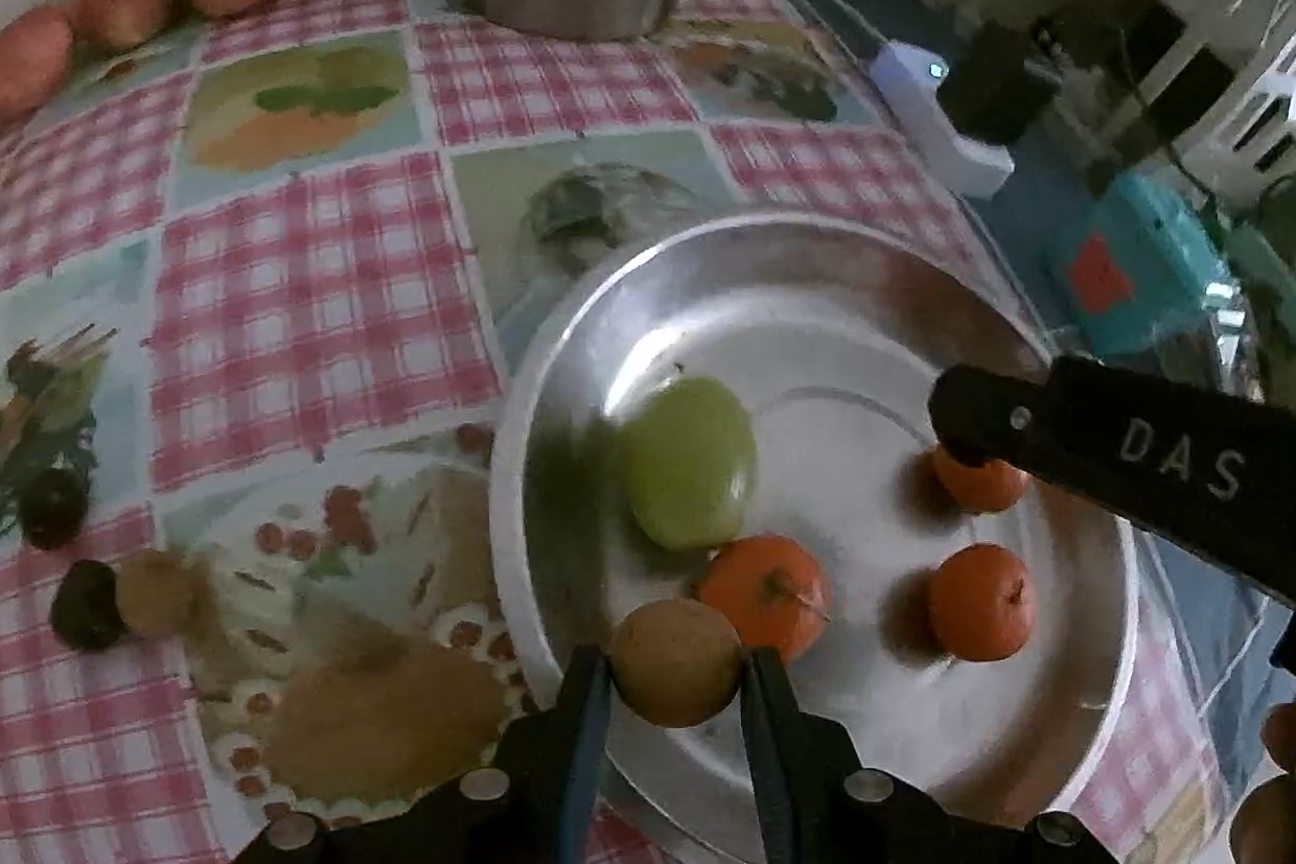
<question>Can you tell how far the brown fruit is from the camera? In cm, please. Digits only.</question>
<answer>11.3</answer>
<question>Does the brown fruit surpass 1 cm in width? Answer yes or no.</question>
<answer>yes</answer>
